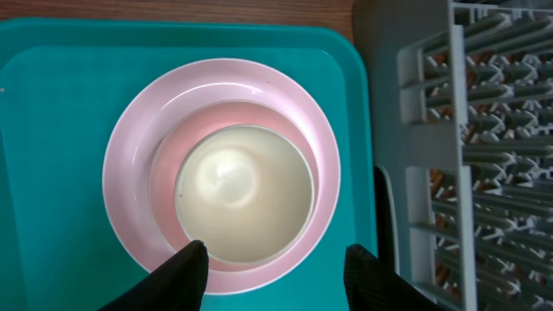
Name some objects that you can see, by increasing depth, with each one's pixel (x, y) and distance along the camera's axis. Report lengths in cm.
gray plastic dish rack: [462, 91]; 18.8 cm
teal tray: [66, 85]; 20.4 cm
pink bowl: [168, 203]; 20.8 cm
pink bowl: [181, 92]; 21.7 cm

